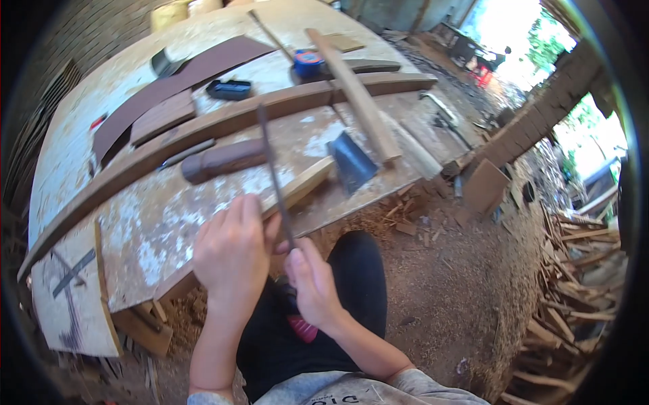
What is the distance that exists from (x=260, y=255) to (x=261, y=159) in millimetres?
188

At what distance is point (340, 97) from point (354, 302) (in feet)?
1.547

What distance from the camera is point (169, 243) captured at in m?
0.267

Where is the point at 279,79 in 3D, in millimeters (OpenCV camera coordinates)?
(-100, -305, 438)

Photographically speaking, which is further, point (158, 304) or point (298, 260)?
point (158, 304)

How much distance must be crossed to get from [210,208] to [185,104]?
237 millimetres

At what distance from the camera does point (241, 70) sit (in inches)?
16.87

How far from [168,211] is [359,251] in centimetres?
43.5

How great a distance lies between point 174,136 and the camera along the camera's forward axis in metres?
0.283

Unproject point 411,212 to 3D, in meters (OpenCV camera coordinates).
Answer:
(0.548, 0.056, 1.167)

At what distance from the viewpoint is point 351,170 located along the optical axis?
1.174 ft

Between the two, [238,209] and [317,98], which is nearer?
[238,209]

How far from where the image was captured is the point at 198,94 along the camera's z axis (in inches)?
14.59

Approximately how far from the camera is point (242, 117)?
343mm

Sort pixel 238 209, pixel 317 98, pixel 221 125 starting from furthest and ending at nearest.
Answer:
1. pixel 317 98
2. pixel 221 125
3. pixel 238 209

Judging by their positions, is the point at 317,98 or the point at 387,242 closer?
the point at 317,98

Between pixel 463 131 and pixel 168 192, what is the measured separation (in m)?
0.728

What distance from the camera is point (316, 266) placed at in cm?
26.3

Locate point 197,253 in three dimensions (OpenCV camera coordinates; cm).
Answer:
(-12.0, 4.9, 17.5)

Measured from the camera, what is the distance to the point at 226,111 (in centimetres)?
32.0

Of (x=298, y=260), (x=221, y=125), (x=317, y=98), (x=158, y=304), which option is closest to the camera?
(x=298, y=260)

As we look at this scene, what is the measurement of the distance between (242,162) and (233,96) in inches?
7.75

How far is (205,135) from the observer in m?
0.323
